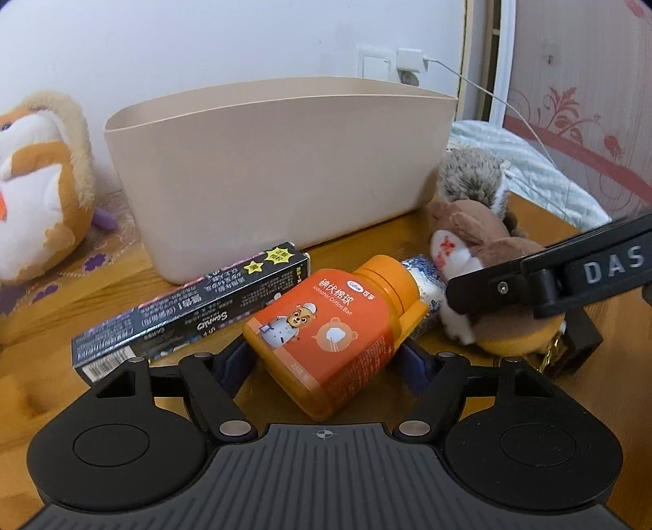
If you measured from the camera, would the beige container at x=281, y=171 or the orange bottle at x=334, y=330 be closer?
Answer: Going with the orange bottle.
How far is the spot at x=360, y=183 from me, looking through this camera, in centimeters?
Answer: 21.7 centimeters from the camera.
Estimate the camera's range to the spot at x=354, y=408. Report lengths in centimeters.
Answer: The camera is 14.1 centimeters from the spot at x=354, y=408.
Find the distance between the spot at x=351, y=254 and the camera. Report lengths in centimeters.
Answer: About 23.9 centimeters from the camera.
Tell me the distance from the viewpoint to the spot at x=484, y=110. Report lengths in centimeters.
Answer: The depth is 74.6 centimeters.
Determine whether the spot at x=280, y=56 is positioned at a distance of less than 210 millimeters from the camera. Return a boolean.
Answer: false
